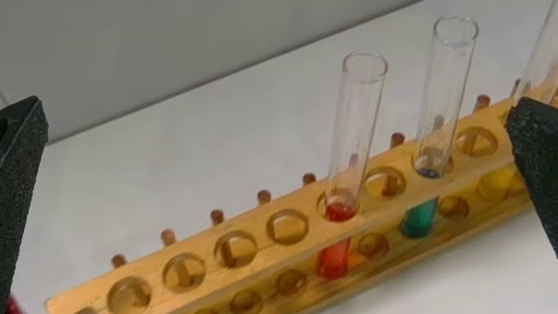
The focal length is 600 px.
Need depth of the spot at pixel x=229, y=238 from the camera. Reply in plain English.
That's 0.317m.
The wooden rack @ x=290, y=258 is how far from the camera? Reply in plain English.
Depth: 0.308m.
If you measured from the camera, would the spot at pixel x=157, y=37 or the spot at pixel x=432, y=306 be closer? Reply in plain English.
It looks like the spot at pixel x=432, y=306 is nearer.
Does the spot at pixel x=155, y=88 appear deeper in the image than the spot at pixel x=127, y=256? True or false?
true
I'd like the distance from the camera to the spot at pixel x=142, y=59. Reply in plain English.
About 0.450m from the camera.
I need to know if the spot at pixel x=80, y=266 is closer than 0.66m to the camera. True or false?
true
